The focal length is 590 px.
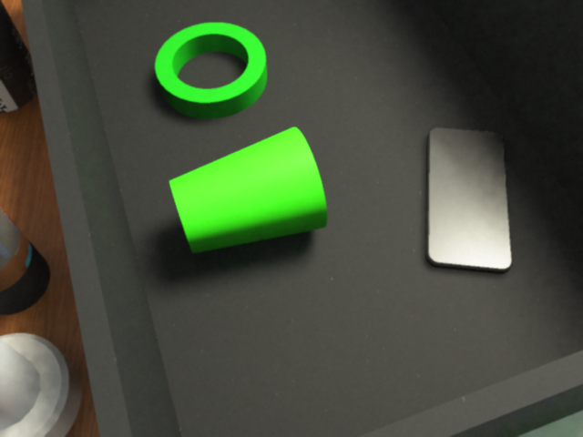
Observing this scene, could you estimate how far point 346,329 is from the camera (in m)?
0.47

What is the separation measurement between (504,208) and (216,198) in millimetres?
248

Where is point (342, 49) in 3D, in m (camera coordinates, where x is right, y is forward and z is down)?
(0.053, 0.623, -0.177)

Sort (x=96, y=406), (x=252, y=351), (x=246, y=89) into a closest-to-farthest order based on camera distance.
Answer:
(x=96, y=406)
(x=252, y=351)
(x=246, y=89)

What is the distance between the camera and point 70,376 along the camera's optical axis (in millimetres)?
427

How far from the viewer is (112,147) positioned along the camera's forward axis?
0.56 m

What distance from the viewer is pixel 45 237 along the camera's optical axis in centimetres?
51.9

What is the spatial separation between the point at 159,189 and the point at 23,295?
14.4 centimetres

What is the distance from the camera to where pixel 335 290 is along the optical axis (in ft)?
1.58

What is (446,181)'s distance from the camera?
52.5 cm

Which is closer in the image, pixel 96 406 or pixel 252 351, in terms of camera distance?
pixel 96 406

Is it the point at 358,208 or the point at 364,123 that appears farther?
the point at 364,123

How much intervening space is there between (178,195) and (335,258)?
0.465 feet

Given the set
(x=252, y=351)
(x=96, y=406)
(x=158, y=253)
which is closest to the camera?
(x=96, y=406)

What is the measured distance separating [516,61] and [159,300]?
37.8cm

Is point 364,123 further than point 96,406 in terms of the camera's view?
Yes

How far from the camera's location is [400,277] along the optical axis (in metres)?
0.49

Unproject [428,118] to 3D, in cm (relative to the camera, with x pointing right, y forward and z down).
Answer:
(13.2, 57.2, -9.6)

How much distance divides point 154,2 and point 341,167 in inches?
12.07

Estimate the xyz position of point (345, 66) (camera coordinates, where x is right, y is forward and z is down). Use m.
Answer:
(0.056, 0.611, -0.157)

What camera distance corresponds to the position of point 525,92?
1.765ft

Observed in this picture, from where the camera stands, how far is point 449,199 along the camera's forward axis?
515 millimetres

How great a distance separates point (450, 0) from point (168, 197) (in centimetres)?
35.3
